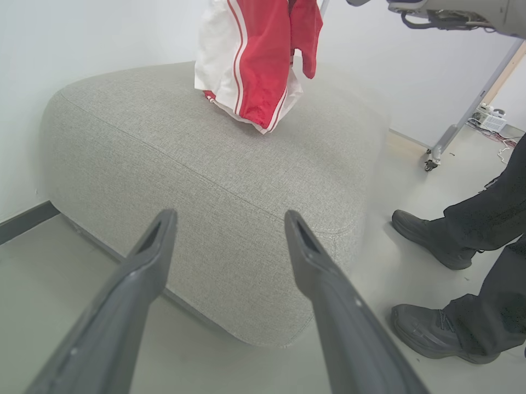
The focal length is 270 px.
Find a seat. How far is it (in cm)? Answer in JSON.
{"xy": [215, 181], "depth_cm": 34.6}
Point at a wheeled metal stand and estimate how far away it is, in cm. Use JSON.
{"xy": [446, 136], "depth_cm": 148.0}
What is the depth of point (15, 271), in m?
0.51
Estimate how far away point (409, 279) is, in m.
0.75
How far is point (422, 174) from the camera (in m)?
1.39
